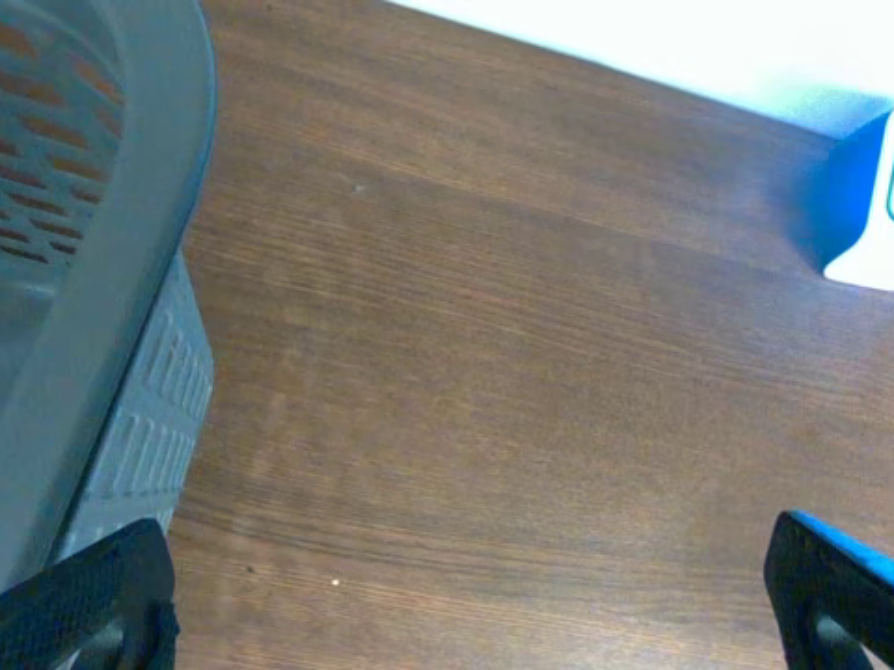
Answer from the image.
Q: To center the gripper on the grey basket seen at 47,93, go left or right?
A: left
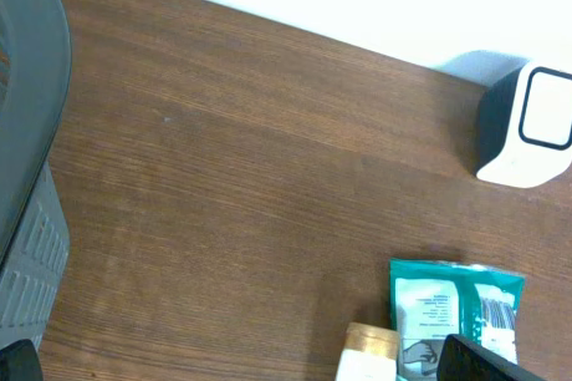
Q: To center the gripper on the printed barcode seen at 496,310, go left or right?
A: right
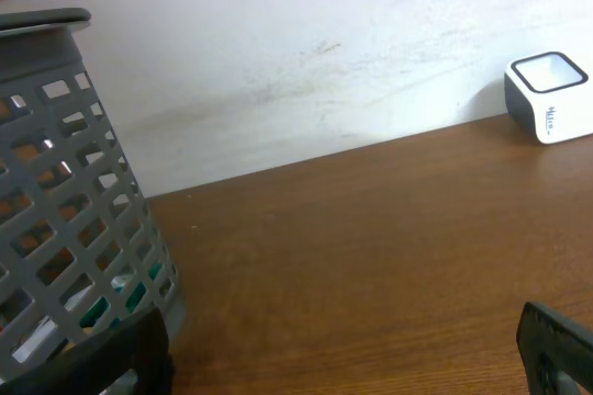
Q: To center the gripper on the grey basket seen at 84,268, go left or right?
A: left
